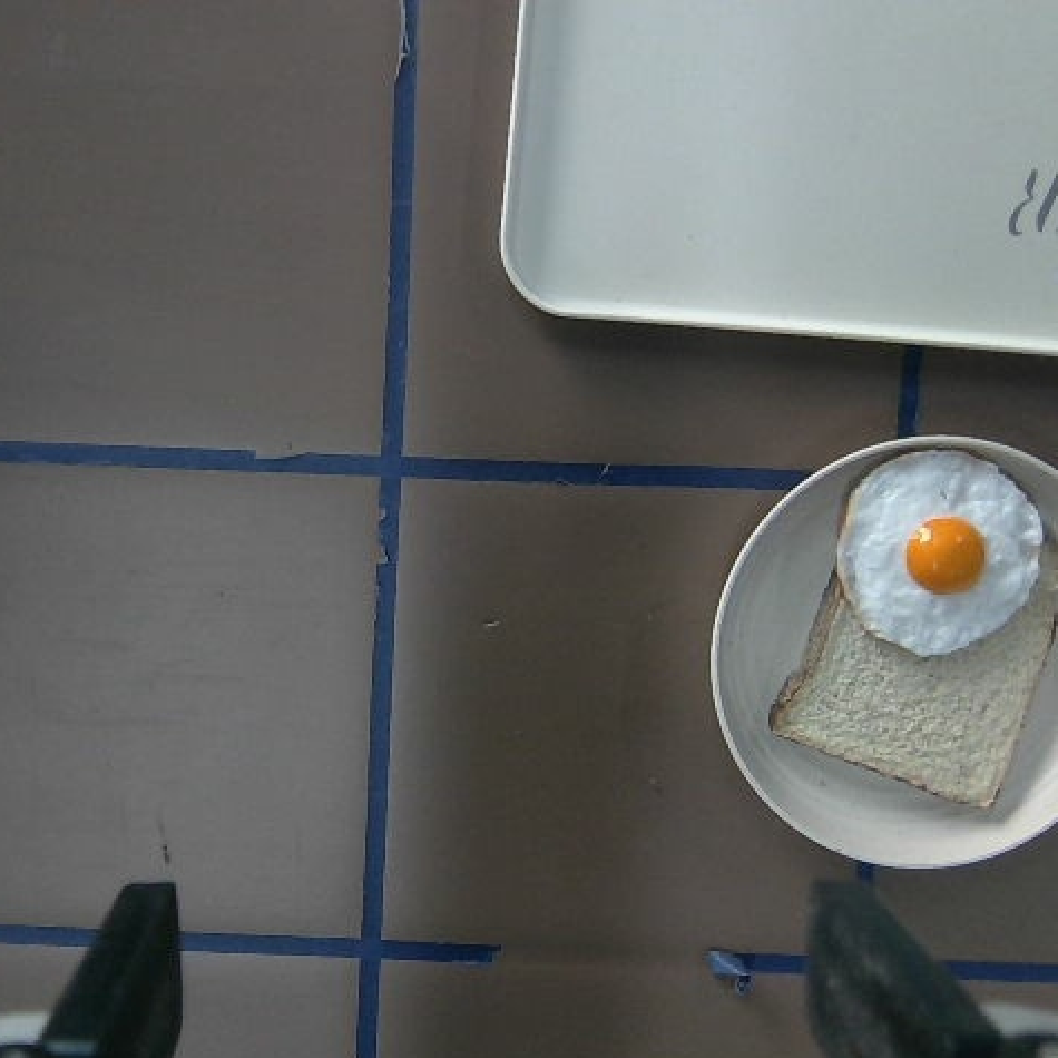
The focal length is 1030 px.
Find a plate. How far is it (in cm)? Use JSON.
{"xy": [860, 814], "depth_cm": 48.7}
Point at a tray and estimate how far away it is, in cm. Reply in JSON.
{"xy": [856, 168], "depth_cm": 47.1}
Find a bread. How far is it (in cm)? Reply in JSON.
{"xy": [929, 722], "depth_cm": 47.7}
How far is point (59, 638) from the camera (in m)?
0.497
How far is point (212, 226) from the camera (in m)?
0.478
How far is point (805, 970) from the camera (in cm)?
50.9
